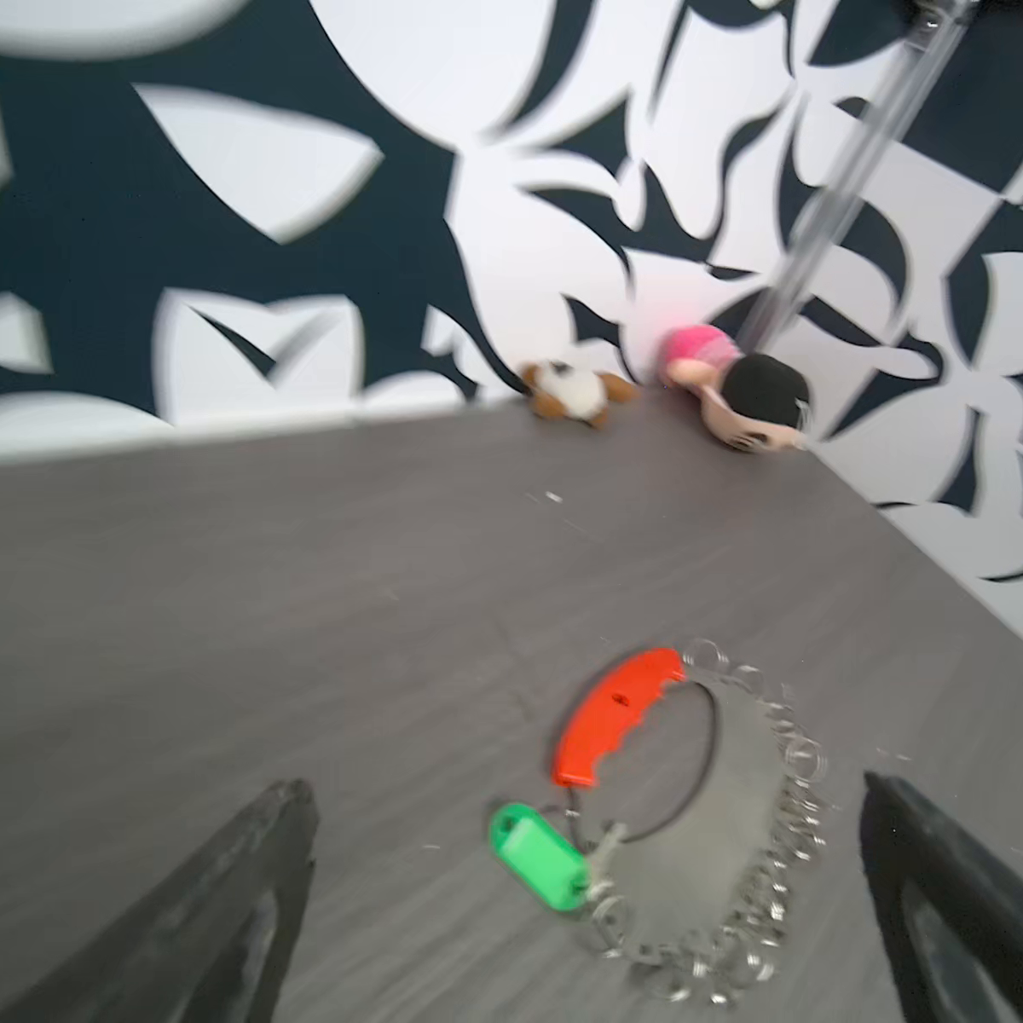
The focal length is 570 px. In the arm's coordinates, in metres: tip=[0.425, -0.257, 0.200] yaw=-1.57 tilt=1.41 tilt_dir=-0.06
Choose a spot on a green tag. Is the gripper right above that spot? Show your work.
Green tag: at (538, 855)
Going straight down, the gripper lands: below the picture
Error right in the picture ~ 0.044 m
Error up in the picture ~ 0.071 m
Picture right, in the arm's axes = (cos(yaw), sin(yaw)) = (cos(-1.57), sin(-1.57)) = (0.001, -1.000)
Picture up, in the arm's axes = (-sin(yaw), cos(yaw)) = (1.000, 0.001)
Move = error right * picture right + error up * picture up = 0.044 * (0.001, -1.000) + 0.071 * (1.000, 0.001) = (0.071, -0.044) m
Target = tip + move = (0.425, -0.257) + (0.071, -0.044) = (0.496, -0.301) m
Distance to move = sqrt(0.071**2 + (-0.044)**2) = 0.084 m
Lined up (within 0.02 m)? 0.084 >= 0.02, so no
